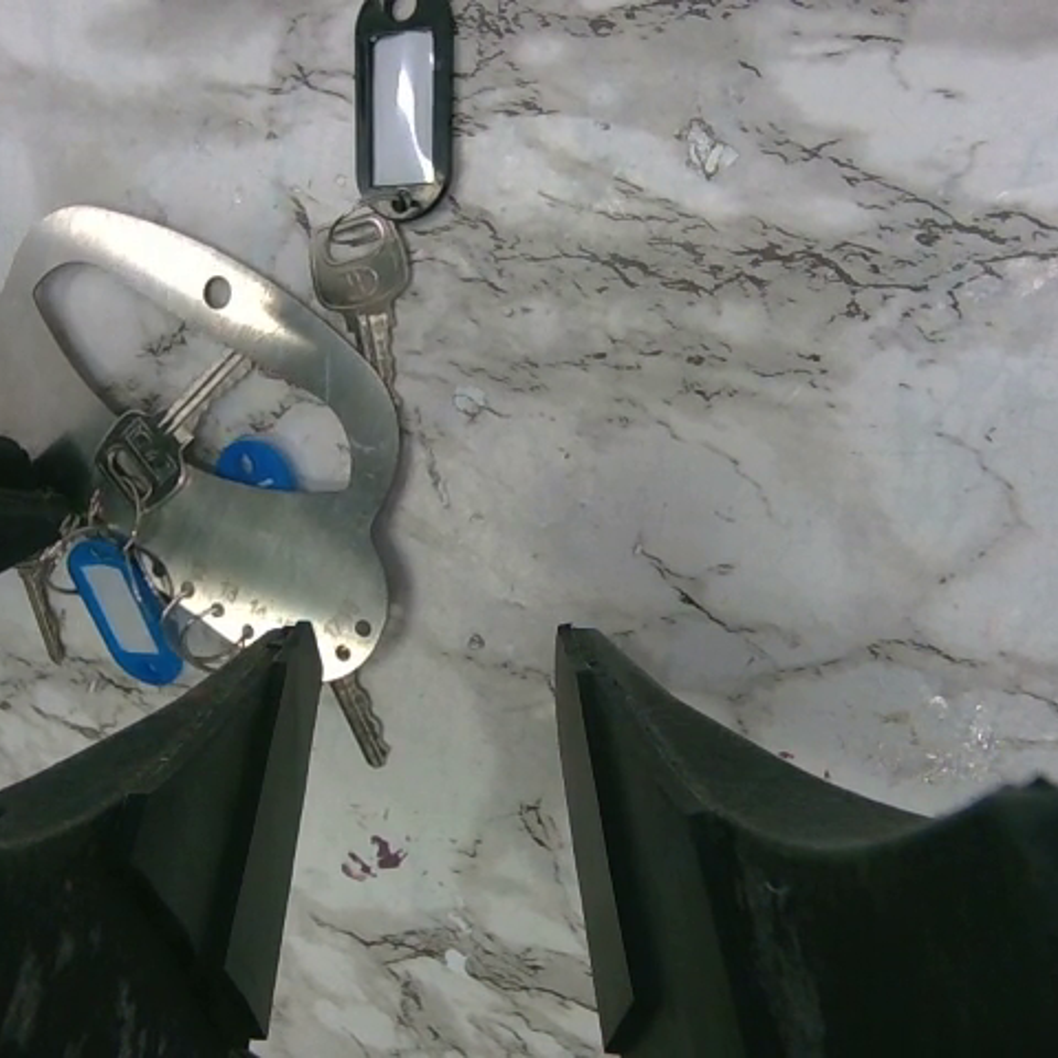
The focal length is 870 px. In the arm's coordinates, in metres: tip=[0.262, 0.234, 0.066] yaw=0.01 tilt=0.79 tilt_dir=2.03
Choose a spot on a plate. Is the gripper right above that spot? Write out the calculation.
Plate: pixel (272, 552)
Spot straight below the gripper: (533, 584)
Gap right in the image ~ -0.067 m
Gap up in the image ~ 0.005 m
Image right, in the arm's axes = (cos(yaw), sin(yaw)) = (cos(0.01), sin(0.01)) = (1.000, 0.010)
Image up, in the arm's axes = (-sin(yaw), cos(yaw)) = (-0.010, 1.000)
Move = gap right * image right + gap up * image up = -0.067 * (1.000, 0.010) + 0.005 * (-0.010, 1.000) = (-0.067, 0.004) m
New position = tip + move = (0.262, 0.234) + (-0.067, 0.004) = (0.195, 0.238) m
Distance to move = sqrt((-0.067)**2 + 0.004**2) = 0.067 m
Lined up (within 0.02 m)? 0.067 >= 0.02, so no
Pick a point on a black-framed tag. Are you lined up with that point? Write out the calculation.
Black-framed tag: pixel (406, 100)
Spot straight below the gripper: (533, 584)
Gap right in the image ~ -0.025 m
Gap up in the image ~ 0.104 m
Image right, in the arm's axes = (cos(yaw), sin(yaw)) = (cos(0.01), sin(0.01)) = (1.000, 0.010)
Image up, in the arm's axes = (-sin(yaw), cos(yaw)) = (-0.010, 1.000)
Move = gap right * image right + gap up * image up = -0.025 * (1.000, 0.010) + 0.104 * (-0.010, 1.000) = (-0.026, 0.104) m
New position = tip + move = (0.262, 0.234) + (-0.026, 0.104) = (0.236, 0.338) m
Distance to move = sqrt((-0.026)**2 + 0.104**2) = 0.107 m
Lined up (within 0.02 m)? 0.107 >= 0.02, so no
